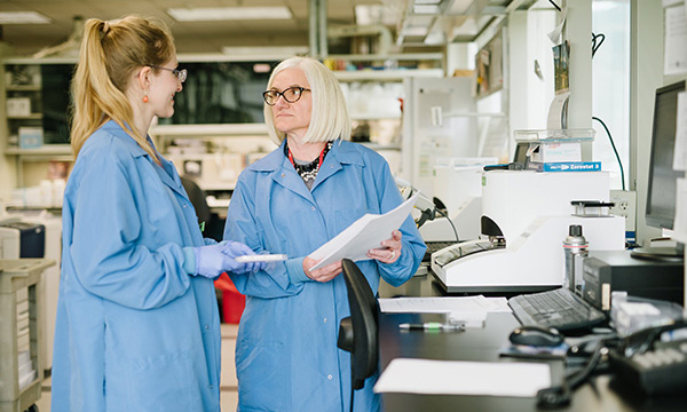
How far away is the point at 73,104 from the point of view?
1.64m

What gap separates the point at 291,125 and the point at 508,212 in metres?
0.76

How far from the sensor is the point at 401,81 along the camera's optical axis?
6.29 metres

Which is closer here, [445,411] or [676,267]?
[445,411]

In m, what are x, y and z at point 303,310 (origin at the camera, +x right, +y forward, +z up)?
(-0.11, 1.82, -0.30)

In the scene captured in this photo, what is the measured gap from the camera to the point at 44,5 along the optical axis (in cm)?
732

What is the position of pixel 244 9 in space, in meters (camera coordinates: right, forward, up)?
(-1.17, 7.65, 2.33)

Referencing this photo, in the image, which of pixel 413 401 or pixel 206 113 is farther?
pixel 206 113

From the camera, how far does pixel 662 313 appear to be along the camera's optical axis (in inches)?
47.5

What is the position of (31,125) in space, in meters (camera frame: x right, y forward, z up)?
(-3.13, 6.48, 0.81)

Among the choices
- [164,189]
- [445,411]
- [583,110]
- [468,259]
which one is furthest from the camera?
[583,110]

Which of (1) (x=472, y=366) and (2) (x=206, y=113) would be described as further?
(2) (x=206, y=113)

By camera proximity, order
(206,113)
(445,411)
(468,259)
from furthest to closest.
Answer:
(206,113)
(468,259)
(445,411)

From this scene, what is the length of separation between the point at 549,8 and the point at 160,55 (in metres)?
2.66

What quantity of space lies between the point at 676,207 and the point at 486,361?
55 centimetres

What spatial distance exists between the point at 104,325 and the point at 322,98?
87cm

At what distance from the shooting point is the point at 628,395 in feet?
3.35

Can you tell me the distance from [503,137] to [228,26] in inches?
219

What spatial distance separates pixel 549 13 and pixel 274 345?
305 cm

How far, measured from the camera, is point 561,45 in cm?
244

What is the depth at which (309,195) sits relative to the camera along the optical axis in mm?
1855

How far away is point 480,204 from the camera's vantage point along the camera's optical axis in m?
3.14

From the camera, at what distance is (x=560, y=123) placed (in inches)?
95.8
